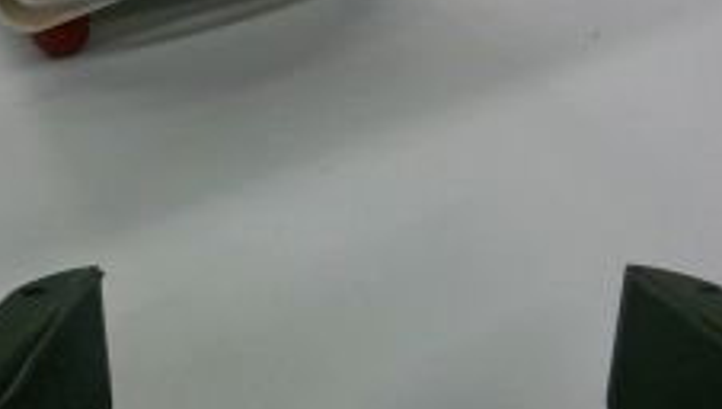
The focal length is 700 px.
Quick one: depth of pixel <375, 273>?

14.5 cm

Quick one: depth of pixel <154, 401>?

11.9 cm

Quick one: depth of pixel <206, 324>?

13.2 cm

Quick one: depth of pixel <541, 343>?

13.5 cm

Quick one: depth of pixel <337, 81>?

19.2 cm

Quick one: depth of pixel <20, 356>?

6.9 cm

